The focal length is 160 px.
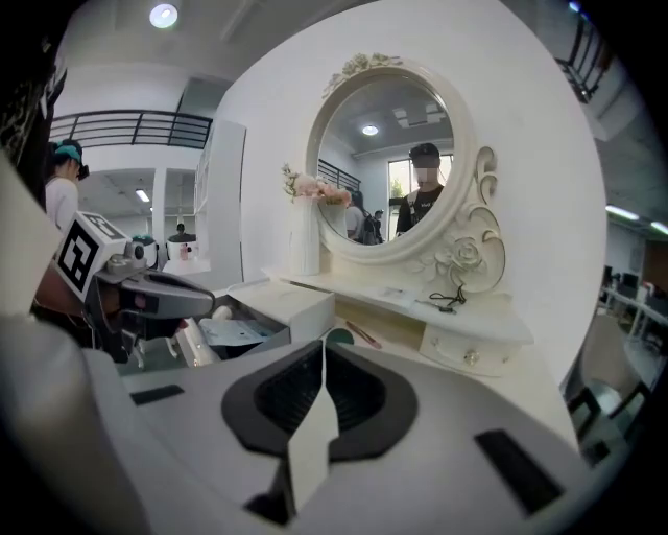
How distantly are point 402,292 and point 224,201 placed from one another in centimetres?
123.9

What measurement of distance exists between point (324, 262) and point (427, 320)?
1.159 ft

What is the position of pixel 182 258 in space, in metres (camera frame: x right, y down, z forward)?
(-1.566, -0.091, 1.356)

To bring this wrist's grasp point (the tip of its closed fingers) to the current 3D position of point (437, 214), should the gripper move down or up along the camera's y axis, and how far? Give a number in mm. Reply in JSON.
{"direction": "up", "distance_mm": 162}

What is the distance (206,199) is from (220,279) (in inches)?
23.48

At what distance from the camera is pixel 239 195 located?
1052 mm

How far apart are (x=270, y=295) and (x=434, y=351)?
35.9 cm

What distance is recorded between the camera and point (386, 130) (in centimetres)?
35.7

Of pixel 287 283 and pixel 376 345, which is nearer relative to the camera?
pixel 376 345

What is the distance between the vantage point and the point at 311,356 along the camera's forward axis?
0.091m

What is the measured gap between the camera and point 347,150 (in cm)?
45.8

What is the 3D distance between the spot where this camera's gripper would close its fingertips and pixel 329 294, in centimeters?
23.6

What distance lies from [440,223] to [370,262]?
7.80 inches

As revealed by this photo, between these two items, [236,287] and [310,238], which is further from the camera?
[310,238]

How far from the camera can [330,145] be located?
19.24 inches

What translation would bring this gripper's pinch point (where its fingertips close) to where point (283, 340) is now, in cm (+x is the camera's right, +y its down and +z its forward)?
(-6.1, 6.3, 12.5)

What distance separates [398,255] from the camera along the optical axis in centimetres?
35.6

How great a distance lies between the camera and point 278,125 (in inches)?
25.39

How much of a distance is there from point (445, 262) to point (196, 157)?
3.903 metres

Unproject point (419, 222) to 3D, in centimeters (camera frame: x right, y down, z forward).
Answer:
(20.5, -10.0, 31.3)

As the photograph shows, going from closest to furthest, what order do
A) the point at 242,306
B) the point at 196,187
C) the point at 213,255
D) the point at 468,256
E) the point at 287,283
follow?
the point at 468,256 → the point at 242,306 → the point at 287,283 → the point at 213,255 → the point at 196,187

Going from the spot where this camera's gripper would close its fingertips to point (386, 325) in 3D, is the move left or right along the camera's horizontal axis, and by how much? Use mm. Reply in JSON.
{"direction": "right", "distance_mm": 150}

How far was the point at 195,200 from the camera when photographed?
53.96 inches

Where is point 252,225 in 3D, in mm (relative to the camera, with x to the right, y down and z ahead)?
(-481, -271, 947)

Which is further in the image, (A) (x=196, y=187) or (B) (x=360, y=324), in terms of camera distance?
(A) (x=196, y=187)

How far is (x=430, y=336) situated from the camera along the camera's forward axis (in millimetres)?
233

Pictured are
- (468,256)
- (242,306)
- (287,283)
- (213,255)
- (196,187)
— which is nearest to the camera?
(468,256)
